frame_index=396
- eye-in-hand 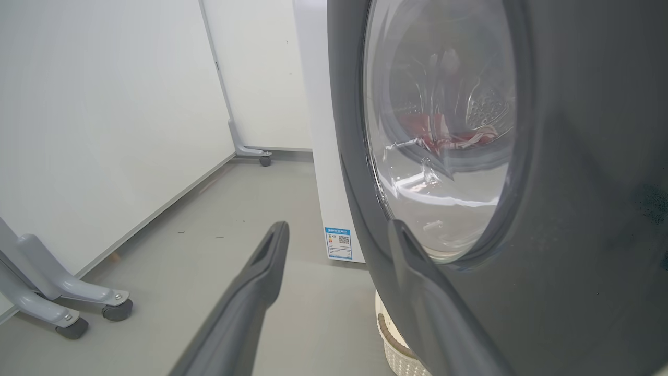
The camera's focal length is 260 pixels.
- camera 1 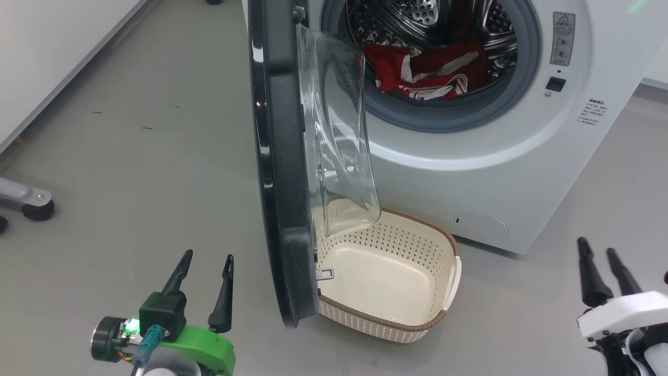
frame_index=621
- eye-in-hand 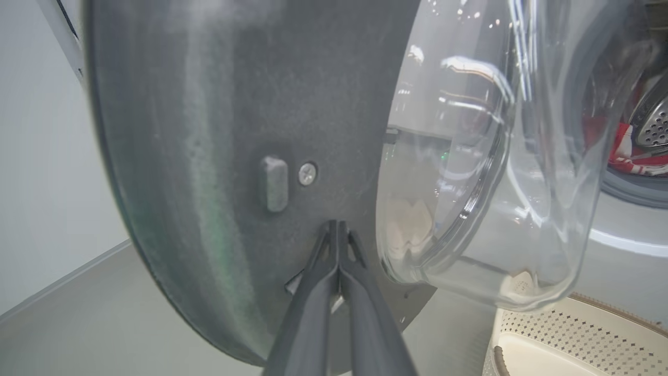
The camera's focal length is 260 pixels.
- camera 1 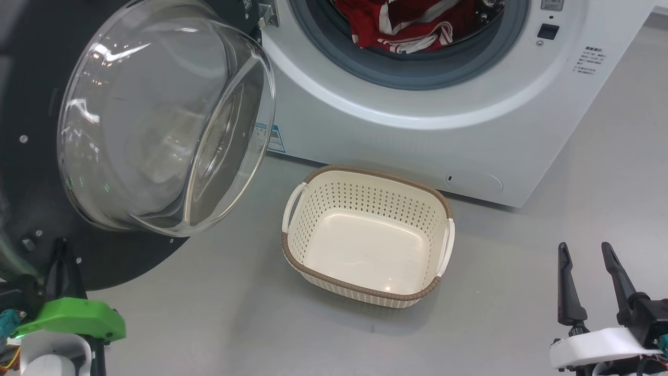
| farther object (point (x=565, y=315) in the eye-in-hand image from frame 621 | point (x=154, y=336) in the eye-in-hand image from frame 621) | Point (x=154, y=336) in the eye-in-hand image from frame 621 |
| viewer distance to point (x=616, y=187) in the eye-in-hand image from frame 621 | 13.6 in |
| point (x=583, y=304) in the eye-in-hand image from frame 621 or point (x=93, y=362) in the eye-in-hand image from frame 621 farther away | Point (x=93, y=362) in the eye-in-hand image from frame 621 |
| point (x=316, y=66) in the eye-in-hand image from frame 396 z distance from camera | 16.6 in |
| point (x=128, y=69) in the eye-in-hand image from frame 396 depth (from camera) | 28.1 in |
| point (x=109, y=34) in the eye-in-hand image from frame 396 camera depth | 25.6 in |
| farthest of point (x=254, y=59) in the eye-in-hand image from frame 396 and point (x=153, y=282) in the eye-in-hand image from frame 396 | Point (x=254, y=59) in the eye-in-hand image from frame 396 |
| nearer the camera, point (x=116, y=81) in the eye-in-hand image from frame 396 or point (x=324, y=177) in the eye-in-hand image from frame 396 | Point (x=324, y=177) in the eye-in-hand image from frame 396 |
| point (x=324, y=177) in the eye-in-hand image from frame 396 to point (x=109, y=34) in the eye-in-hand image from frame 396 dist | 28.0 in |
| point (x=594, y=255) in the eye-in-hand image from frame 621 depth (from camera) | 15.4 in |
